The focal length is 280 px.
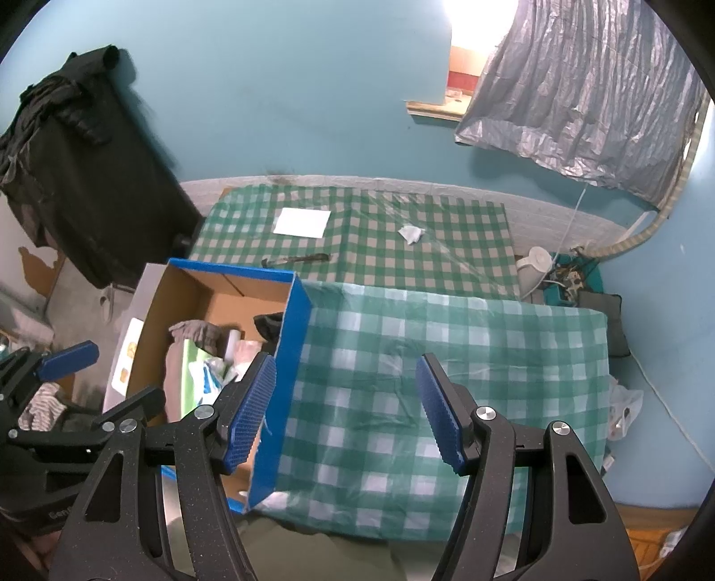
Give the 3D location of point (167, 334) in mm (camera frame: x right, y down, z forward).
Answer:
(-289, 75, 377)

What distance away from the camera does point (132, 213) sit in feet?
2.713

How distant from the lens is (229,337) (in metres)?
0.408

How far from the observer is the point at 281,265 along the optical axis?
0.867 metres

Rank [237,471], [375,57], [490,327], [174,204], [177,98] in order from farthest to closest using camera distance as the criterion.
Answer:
[174,204]
[177,98]
[375,57]
[490,327]
[237,471]

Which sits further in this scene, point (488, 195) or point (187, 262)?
point (488, 195)

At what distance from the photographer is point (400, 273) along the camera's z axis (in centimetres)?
81.8

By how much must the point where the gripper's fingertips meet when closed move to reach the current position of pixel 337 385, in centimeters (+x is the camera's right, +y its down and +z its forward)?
(-1.3, 10.2, 25.1)

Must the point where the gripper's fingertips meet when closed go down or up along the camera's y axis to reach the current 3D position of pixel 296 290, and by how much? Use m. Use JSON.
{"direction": "up", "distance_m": 0.034}

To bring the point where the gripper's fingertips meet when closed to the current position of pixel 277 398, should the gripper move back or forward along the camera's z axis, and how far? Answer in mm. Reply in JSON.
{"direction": "forward", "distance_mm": 184}

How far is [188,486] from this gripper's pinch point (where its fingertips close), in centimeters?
9.2

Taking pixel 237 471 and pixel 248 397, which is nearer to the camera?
pixel 248 397

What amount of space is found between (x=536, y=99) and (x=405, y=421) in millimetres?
806

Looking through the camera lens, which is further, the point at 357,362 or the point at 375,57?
the point at 375,57

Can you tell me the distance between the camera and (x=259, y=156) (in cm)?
90.2

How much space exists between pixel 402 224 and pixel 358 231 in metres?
0.151

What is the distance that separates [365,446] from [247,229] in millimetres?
860

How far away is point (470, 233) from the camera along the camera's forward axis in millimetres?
858

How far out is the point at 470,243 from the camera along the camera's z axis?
33.18 inches

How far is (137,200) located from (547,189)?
62.08 inches

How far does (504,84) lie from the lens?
45.4 centimetres

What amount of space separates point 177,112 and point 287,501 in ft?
3.754

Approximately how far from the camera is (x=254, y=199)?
1.008 meters

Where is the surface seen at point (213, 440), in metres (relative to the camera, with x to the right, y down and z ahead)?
(-0.041, 0.048, 0.070)

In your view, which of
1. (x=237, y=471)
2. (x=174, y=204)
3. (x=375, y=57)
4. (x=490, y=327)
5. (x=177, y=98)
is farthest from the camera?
(x=174, y=204)

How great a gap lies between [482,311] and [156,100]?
3.835ft

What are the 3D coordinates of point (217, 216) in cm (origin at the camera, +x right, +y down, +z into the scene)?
(-51.2, -28.6, 98.9)
